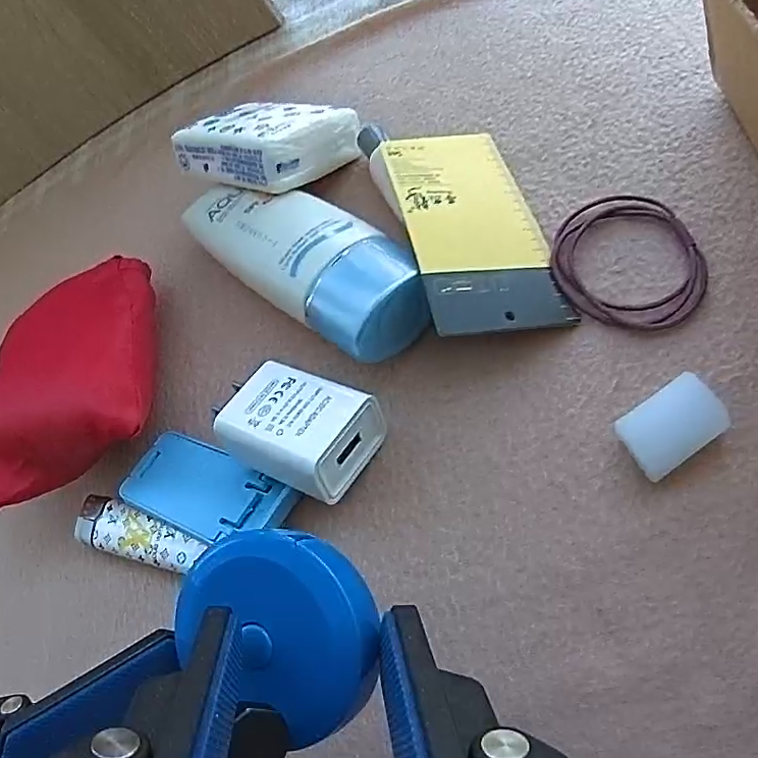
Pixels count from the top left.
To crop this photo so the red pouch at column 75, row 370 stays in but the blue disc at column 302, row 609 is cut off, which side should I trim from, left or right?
right
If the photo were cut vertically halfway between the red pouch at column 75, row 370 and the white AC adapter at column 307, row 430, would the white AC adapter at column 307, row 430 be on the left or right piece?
right
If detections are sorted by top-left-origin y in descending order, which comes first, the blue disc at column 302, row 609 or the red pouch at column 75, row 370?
the blue disc
